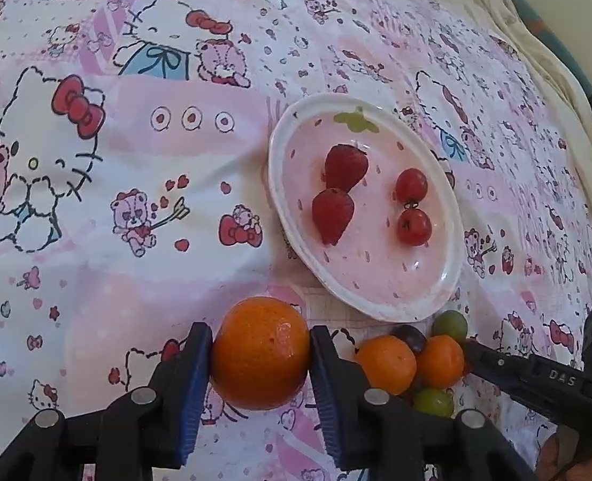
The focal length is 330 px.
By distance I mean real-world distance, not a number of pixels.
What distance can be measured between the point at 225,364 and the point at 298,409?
0.10m

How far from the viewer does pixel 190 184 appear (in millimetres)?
202

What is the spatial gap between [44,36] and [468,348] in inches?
16.25

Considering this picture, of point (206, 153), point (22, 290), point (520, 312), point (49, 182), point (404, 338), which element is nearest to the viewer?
point (22, 290)

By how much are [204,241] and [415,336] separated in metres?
0.17

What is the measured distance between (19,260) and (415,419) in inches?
7.02

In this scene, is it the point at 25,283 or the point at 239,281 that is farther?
the point at 239,281

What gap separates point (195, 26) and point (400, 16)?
0.36 metres

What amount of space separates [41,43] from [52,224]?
14.3 cm

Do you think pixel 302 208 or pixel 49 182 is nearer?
pixel 49 182

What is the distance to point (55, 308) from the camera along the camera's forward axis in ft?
0.42

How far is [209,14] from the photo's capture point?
0.836 ft

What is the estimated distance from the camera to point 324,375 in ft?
0.30

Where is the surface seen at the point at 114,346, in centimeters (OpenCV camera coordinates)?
(-9.0, 5.4, 14.1)

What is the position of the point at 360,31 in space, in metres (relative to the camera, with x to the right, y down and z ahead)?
(0.093, -0.274, 0.366)

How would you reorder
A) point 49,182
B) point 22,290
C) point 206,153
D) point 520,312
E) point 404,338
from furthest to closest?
point 520,312
point 404,338
point 206,153
point 49,182
point 22,290

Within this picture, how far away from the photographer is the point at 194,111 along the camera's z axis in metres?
0.21

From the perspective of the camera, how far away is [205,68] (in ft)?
0.72

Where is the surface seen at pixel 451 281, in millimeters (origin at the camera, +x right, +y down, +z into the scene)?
(136, 34, 262)

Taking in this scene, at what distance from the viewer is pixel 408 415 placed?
0.230ft

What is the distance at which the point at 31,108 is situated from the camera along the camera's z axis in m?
0.15

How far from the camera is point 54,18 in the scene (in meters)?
0.16

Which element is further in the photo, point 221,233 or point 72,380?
point 221,233
